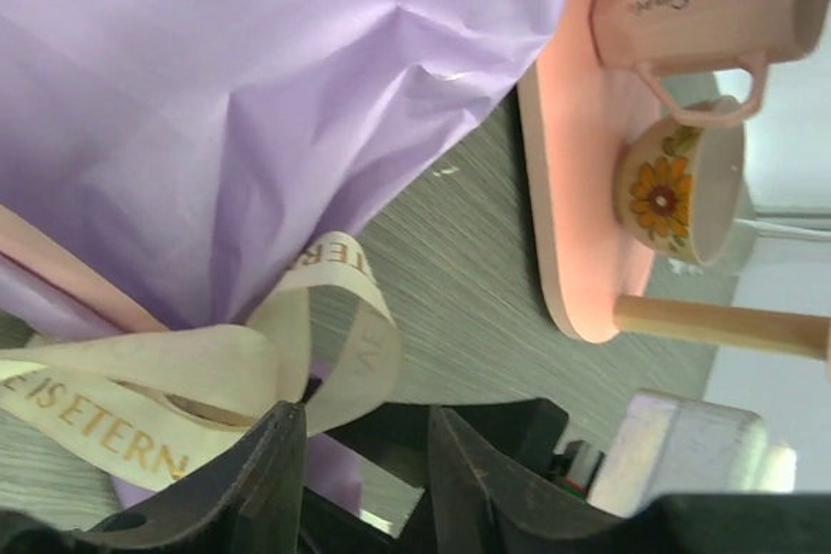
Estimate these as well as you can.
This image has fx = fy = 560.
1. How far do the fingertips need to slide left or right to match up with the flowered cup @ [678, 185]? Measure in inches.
Just about 7.8 inches to the right.
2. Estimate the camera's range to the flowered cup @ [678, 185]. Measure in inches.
It's roughly 14.0 inches from the lens.
